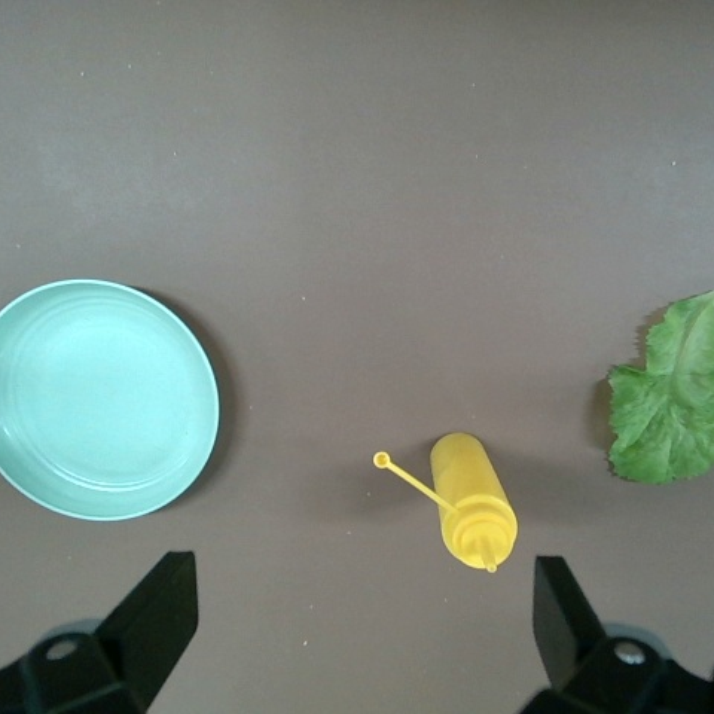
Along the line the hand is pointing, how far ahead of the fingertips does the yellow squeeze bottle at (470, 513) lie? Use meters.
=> ~0.183 metres
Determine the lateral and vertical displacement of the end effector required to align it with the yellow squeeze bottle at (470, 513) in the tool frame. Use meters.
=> Right 0.051 metres, down 0.056 metres
